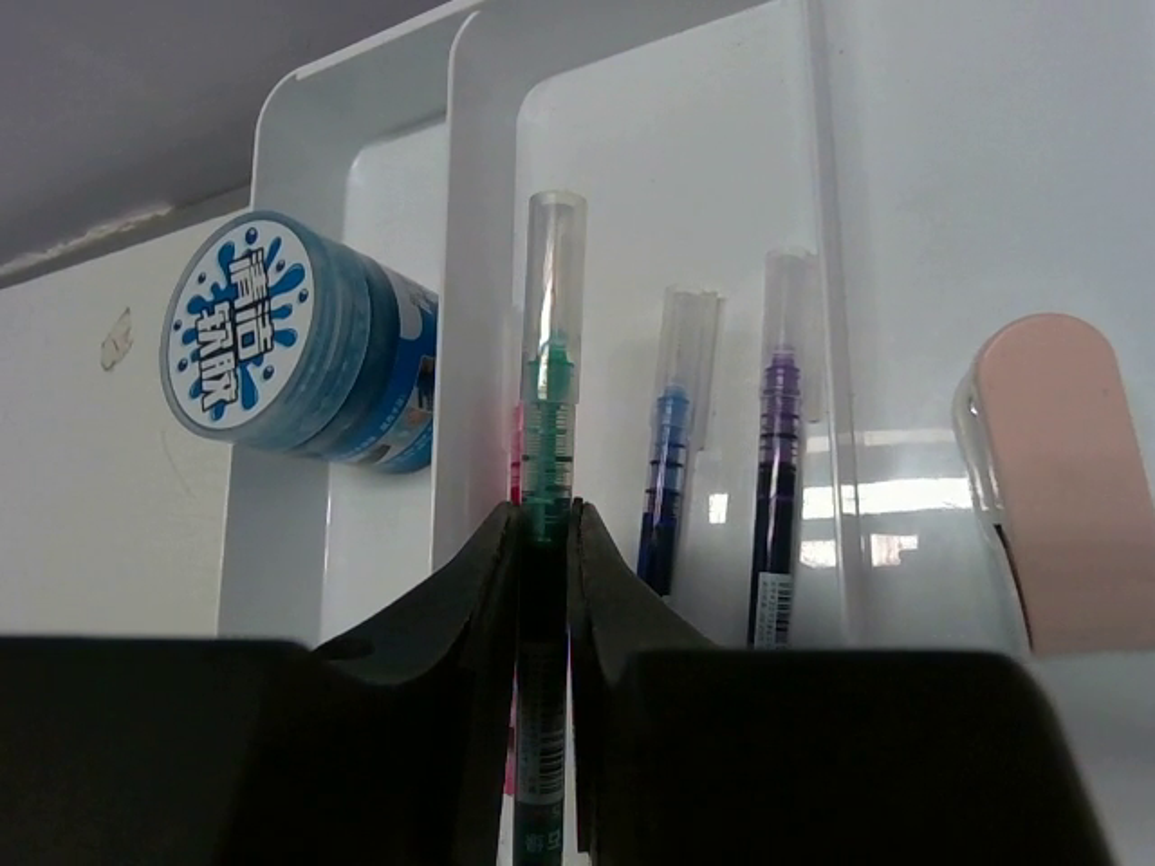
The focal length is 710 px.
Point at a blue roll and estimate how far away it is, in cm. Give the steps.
Pixel: (289, 340)
Opposite edges: (285, 451), (326, 239)
Size in pixels = sqrt((326 - 285)**2 + (451 - 239)**2) = 216 px
Actual size ~ 5.9 cm
Depth = focal length * actual size / size in pixels = 710 * 5.9 / 216 = 19.4 cm
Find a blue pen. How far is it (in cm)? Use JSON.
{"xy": [670, 451], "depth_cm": 19.4}
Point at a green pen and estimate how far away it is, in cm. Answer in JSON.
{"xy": [549, 388], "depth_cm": 13.3}
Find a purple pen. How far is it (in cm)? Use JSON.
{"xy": [782, 451], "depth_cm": 17.8}
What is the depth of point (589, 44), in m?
0.225
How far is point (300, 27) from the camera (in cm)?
25.0
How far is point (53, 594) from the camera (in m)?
0.336
